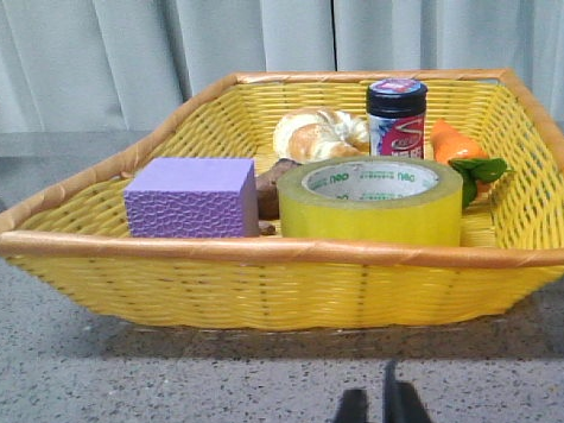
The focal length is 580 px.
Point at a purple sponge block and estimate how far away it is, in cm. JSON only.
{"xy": [191, 197], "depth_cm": 30.8}
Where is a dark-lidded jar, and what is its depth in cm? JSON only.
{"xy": [395, 119], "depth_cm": 45.3}
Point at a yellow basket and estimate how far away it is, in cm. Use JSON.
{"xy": [291, 279], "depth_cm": 26.5}
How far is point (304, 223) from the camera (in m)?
0.317
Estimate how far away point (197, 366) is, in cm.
28.4
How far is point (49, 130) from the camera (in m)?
0.780
